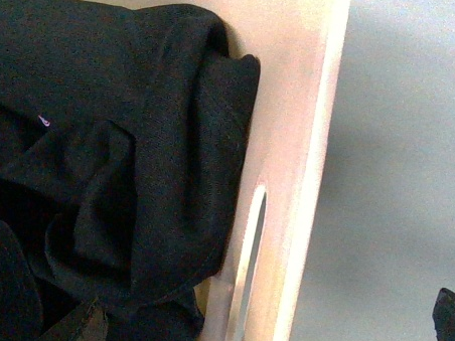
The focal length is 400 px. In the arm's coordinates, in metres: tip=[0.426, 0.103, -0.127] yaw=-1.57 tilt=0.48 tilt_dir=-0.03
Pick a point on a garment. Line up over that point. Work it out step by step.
Garment: pixel (99, 143)
Where the gripper would land: (257, 303)
Offset right in the picture: about -0.073 m
Offset up in the picture: about 0.053 m
Picture right, in the arm's axes = (cos(yaw), sin(yaw)) = (cos(-1.57), sin(-1.57)) = (0.001, -1.000)
Picture up, in the arm's axes = (-sin(yaw), cos(yaw)) = (1.000, 0.001)
Move = offset right * picture right + offset up * picture up = -0.073 * (0.001, -1.000) + 0.053 * (1.000, 0.001) = (0.053, 0.073) m
Target = tip + move = (0.426, 0.103) + (0.053, 0.073) = (0.479, 0.176) m
Length of the move = sqrt(0.053^2 + 0.073^2) = 0.090 m
Lined up already (within 0.02 m)? 0.090 >= 0.02, so no
